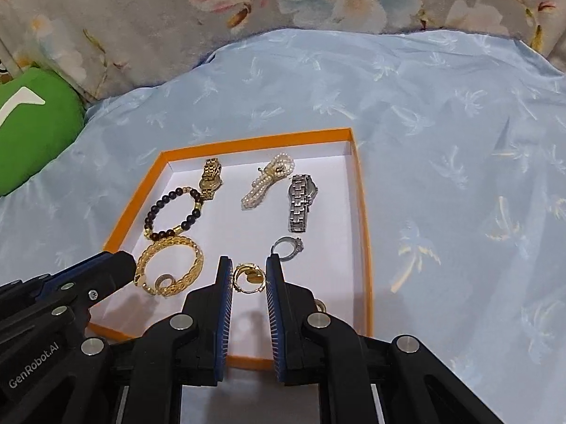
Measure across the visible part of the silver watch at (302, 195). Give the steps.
Physical size ~ 4.8 cm
Opposite edges: (302, 174), (302, 232)
Size in the image = 232 - 174 = 58 px
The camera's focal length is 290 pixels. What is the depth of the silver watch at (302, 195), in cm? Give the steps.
Distance from the camera = focal length * physical size / size in the image = 290 * 4.8 / 58 = 24.0 cm
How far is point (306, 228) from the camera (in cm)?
22.5
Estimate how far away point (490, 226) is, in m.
0.165
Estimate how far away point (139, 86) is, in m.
0.540
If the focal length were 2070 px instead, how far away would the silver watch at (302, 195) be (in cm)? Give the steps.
Distance from the camera = focal length * physical size / size in the image = 2070 * 4.8 / 58 = 171.3 cm
